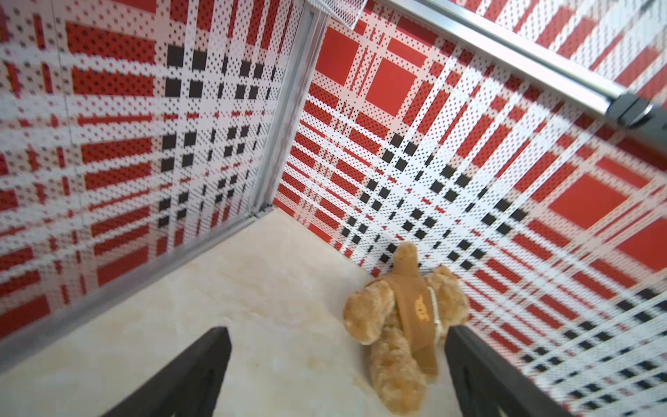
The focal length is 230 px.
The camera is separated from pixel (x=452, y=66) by 385 mm.
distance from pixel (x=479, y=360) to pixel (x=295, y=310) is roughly 361 mm
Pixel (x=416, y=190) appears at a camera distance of 484 mm.
